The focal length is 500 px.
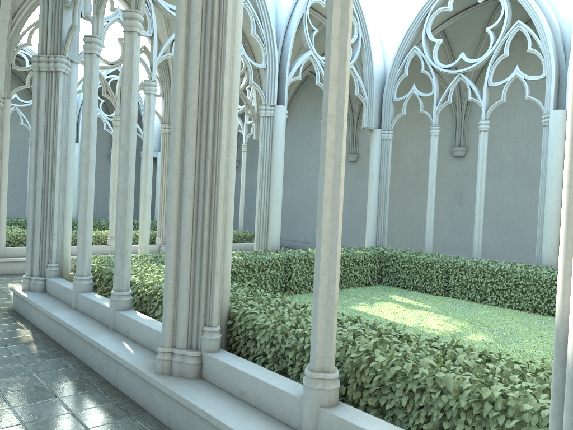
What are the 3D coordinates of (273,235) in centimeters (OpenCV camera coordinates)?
(-27, 45, 1082)

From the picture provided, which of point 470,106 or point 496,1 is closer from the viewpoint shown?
point 496,1

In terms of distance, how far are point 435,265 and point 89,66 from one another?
313 inches

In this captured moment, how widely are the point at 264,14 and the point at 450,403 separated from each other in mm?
9434

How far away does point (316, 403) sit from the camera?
326cm

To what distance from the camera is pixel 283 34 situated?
1116cm

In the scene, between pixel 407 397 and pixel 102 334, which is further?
pixel 102 334

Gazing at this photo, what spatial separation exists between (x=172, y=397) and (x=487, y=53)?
10480 mm

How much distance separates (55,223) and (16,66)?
6.07 meters

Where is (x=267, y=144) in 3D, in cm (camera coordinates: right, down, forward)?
(-42, -155, 1085)

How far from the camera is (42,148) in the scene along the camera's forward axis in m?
7.81

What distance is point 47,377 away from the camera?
16.9 ft

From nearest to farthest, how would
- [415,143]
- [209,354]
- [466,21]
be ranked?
1. [209,354]
2. [466,21]
3. [415,143]

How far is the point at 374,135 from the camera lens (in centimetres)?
1337

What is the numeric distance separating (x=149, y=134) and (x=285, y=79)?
3.48 m

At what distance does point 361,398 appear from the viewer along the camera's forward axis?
3.53 m

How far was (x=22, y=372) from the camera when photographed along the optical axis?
207 inches

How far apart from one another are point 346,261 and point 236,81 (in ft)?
23.7

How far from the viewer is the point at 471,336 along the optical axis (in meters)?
7.39

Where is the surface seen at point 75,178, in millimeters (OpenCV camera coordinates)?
(-8761, -1501, 20636)

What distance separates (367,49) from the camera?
12.8 m

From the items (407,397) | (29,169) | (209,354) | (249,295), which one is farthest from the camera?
(29,169)

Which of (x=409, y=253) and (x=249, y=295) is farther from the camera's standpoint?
(x=409, y=253)
